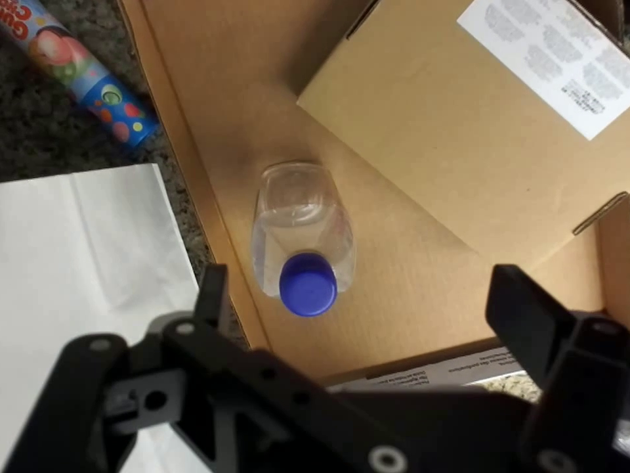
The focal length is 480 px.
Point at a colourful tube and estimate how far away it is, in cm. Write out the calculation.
Position in the image: (91, 85)
Edge pixels: (54, 76), (83, 45)
Size in the image = √((83 - 54)² + (76 - 45)²) = 42 px
Physical size ≈ 3.2 cm
Depth = focal length × physical size / size in the image = 480 × 3.2 / 42 = 36.6 cm
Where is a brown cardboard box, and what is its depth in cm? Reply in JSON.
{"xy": [472, 145], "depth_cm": 35.4}
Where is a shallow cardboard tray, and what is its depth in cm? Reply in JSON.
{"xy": [387, 315], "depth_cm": 45.8}
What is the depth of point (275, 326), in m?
0.464
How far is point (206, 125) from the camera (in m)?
0.396
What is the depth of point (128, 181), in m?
0.318
